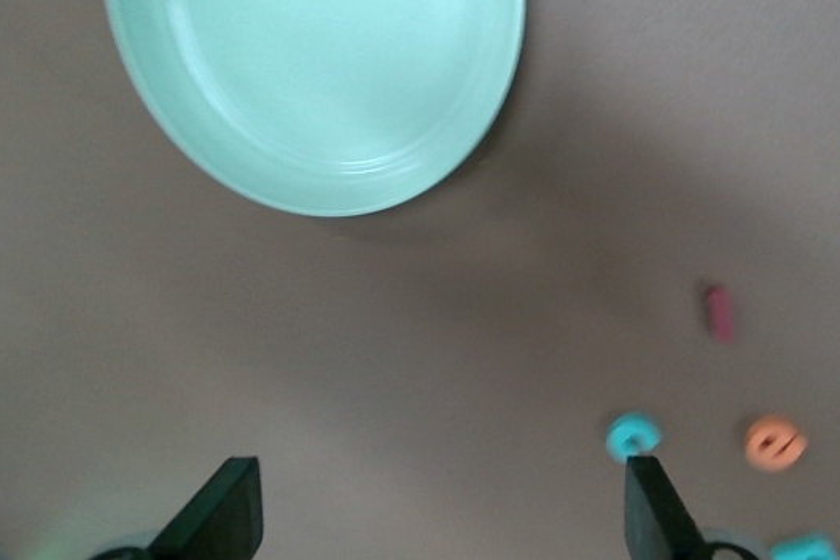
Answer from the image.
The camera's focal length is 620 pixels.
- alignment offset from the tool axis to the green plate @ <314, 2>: left by 69 mm and up by 160 mm
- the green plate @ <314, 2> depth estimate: 287 mm
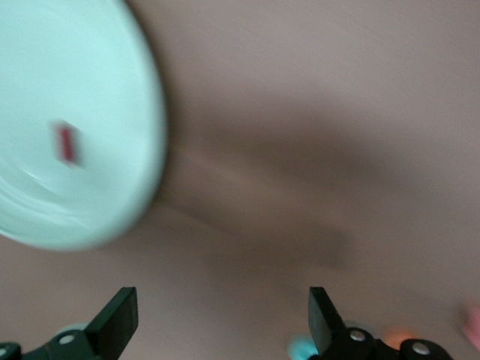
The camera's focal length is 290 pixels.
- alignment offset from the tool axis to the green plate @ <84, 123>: left by 97 mm and up by 100 mm
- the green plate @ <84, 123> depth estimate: 195 mm
